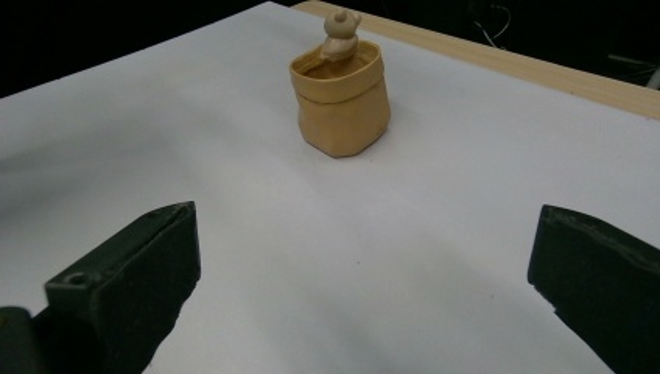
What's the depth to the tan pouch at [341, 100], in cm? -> Around 26.1cm.
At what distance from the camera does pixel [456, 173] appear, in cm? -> Around 27.3cm.
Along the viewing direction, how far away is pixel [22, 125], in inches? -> Around 16.6in.
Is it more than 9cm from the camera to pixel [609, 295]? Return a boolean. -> False
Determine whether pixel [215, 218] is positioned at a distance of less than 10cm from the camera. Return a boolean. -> False
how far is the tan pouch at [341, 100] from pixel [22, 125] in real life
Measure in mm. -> Around 425mm.
